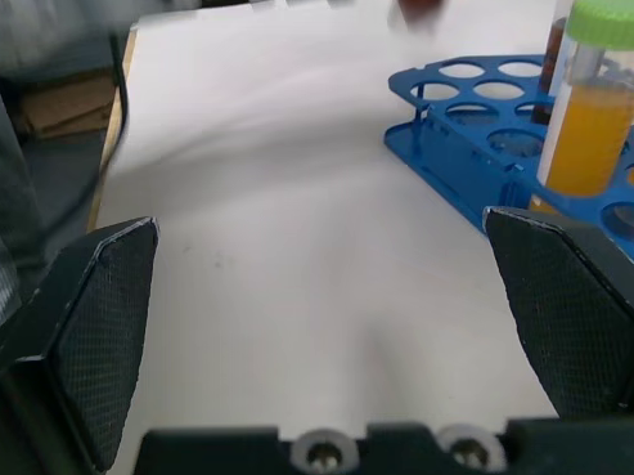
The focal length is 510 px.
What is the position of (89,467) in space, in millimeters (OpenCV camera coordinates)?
(-31, 32, 68)

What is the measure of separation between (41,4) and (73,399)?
190mm

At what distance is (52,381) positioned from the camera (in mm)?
59

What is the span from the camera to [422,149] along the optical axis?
0.305 m

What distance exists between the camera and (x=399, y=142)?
325 millimetres

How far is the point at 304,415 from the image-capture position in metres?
0.190

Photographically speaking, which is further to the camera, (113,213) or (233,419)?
(113,213)

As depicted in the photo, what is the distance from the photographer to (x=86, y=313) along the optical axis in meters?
0.066

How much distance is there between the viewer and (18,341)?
5.9cm

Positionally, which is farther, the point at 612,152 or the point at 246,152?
the point at 246,152

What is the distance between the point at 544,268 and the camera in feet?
0.280

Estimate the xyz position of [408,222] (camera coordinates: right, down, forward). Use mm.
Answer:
(48, -8, 274)

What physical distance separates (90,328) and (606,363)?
6.9 centimetres

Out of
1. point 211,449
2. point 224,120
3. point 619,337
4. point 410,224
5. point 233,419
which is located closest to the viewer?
point 211,449

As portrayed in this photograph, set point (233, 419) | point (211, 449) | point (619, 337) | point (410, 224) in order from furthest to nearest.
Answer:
point (410, 224) > point (233, 419) > point (619, 337) > point (211, 449)

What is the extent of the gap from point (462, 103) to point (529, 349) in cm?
22.0

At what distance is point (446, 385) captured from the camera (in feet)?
0.645

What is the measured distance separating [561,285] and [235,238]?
0.672 feet

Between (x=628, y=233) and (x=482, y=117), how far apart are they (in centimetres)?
10.3

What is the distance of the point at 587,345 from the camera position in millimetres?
75

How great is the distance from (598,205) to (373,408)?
0.123 meters

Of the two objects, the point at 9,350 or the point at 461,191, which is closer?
the point at 9,350

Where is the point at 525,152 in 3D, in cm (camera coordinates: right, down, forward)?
(10.0, -4.1, 25.3)
